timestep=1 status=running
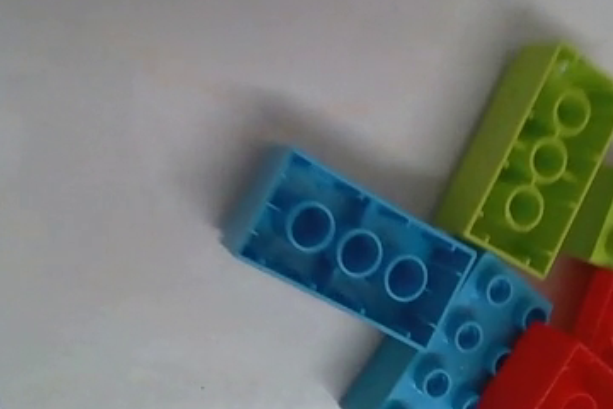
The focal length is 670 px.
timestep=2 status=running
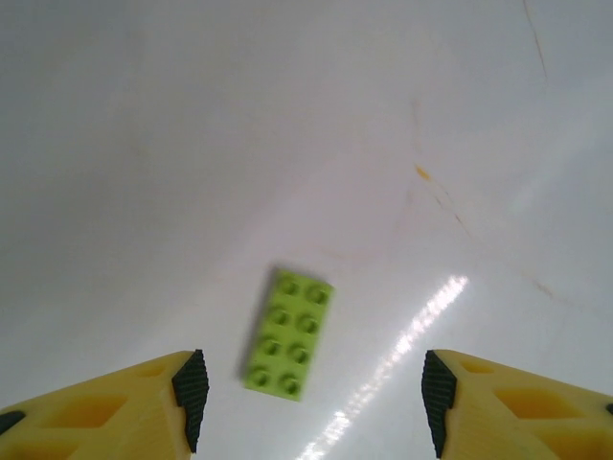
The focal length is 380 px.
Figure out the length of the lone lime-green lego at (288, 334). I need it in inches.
2.6 inches

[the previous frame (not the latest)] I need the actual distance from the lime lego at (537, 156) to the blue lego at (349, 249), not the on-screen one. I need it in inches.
2.6 inches

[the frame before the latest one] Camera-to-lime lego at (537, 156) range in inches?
7.9 inches

